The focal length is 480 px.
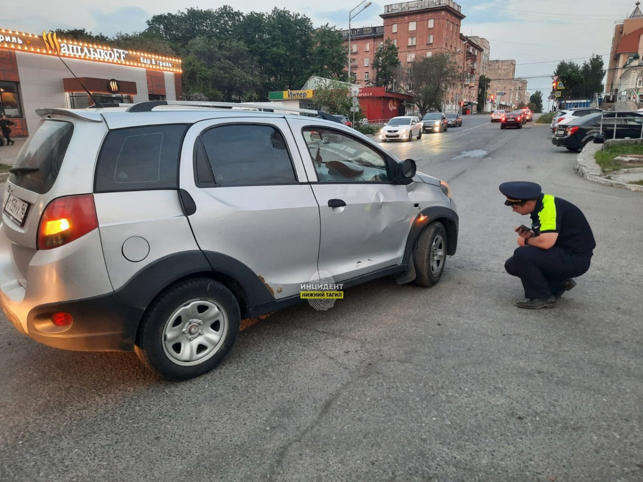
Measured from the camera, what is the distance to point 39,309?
9.05 ft

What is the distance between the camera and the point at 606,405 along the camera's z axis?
2.90m

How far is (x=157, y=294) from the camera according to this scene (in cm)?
296

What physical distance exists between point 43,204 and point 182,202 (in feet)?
2.56

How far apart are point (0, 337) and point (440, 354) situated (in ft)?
11.7

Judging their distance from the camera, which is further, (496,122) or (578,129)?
(496,122)

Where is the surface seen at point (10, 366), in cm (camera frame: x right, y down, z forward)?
(-226, 91, 346)

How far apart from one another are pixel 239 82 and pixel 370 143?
179 ft

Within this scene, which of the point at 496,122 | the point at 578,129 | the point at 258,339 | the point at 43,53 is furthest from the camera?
the point at 496,122

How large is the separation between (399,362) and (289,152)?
1.78 m

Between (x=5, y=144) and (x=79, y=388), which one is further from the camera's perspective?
(x=5, y=144)

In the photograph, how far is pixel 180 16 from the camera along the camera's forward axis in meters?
67.9

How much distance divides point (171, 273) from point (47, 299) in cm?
70

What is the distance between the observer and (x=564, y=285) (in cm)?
454

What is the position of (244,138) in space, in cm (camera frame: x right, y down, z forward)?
(-56, -75, 349)

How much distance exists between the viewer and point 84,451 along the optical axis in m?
2.55

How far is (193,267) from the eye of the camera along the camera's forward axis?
3008mm

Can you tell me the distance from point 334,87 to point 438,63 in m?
29.0

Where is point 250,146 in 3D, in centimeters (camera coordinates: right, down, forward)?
(-52, -70, 351)

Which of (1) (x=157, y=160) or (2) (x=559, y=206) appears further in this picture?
(2) (x=559, y=206)

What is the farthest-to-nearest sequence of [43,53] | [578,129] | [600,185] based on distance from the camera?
[43,53] → [578,129] → [600,185]

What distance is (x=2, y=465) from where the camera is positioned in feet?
8.00

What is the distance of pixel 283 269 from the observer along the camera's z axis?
3.56 m
